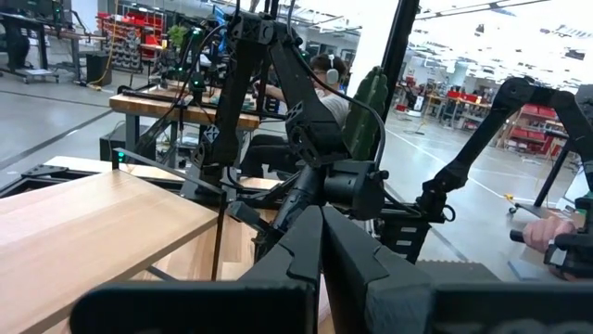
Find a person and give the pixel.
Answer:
(323, 79)

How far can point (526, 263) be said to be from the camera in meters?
2.528

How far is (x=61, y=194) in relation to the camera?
1.203ft

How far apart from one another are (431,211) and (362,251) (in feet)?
2.770

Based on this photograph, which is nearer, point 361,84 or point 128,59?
point 361,84

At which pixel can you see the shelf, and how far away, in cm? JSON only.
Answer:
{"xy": [102, 218], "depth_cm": 33.9}

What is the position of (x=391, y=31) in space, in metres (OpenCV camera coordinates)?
(0.199, -0.295, 0.638)

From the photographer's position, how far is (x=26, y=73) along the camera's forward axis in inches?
181.20

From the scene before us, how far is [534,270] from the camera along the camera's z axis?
8.048 feet

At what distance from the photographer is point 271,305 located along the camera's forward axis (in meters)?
0.036

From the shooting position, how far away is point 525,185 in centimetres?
434.6

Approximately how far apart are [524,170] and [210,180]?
5.931 m

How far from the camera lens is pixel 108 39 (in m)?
4.662

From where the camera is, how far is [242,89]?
0.610 m

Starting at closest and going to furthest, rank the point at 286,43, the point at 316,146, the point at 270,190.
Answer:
the point at 316,146 → the point at 286,43 → the point at 270,190

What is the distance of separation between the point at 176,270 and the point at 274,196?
307 millimetres

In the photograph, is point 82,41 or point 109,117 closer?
point 109,117

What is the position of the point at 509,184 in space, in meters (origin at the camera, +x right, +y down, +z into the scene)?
(3.027, 0.210, 4.272)

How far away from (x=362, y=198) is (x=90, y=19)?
18.955 ft
